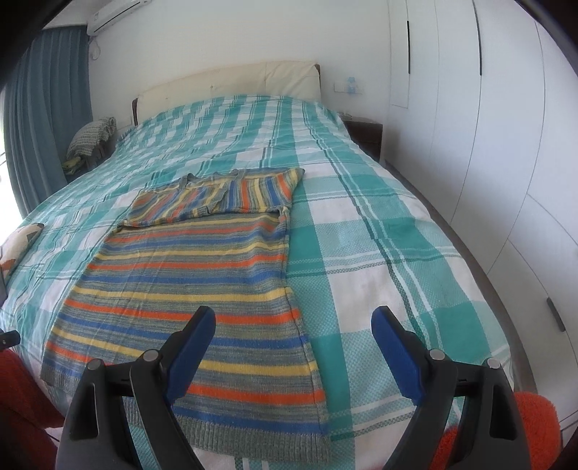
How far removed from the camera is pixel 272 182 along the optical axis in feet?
1.450

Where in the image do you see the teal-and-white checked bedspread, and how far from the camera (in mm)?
[361,231], 308 mm

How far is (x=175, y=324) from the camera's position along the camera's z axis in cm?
20.4

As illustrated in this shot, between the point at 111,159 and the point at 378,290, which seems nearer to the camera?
the point at 378,290

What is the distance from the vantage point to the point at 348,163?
504 mm

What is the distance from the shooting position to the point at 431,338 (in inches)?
6.87

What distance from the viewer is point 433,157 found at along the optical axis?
1.096m

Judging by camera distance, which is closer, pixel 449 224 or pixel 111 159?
pixel 449 224

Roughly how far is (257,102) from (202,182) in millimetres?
1201

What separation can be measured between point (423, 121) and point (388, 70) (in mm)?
765

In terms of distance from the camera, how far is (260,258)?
0.867ft

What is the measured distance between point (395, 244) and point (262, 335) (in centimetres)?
21.0

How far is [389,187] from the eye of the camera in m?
0.404

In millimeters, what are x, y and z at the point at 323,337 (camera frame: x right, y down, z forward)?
(29, 82, 194)

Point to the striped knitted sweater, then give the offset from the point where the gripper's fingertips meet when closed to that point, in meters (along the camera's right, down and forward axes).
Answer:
[188,290], offset (-0.124, 0.013, 0.112)

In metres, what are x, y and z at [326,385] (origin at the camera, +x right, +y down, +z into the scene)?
(0.029, 0.115, 0.161)

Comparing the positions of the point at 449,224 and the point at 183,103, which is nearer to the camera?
the point at 449,224

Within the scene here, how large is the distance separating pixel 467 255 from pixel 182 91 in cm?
226.5

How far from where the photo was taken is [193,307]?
0.726 ft
